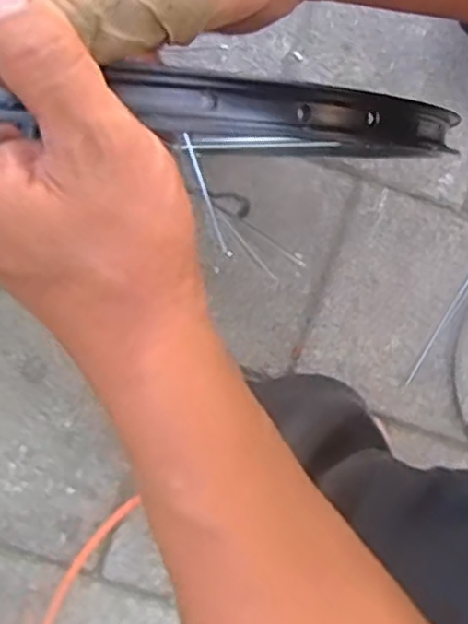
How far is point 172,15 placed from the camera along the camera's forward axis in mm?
249

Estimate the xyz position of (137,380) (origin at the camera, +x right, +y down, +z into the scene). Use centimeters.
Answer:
(-3.0, 1.9, 25.0)

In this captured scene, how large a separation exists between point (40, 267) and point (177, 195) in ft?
0.159

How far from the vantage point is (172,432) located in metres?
0.253

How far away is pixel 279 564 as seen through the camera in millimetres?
257

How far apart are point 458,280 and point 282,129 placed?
520mm

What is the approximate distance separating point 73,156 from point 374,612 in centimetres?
18.8

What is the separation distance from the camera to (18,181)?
0.237 metres

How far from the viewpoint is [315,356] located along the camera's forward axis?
788mm

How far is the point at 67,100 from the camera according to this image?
224mm

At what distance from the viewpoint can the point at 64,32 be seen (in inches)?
8.78

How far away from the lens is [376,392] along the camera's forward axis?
78.7 centimetres

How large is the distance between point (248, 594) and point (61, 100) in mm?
169

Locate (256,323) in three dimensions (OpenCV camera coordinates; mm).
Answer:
(27, 7, 785)

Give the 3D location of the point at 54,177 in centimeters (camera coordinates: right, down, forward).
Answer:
(-5.6, -4.4, 23.4)

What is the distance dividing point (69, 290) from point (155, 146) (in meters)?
0.054

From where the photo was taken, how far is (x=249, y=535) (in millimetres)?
256
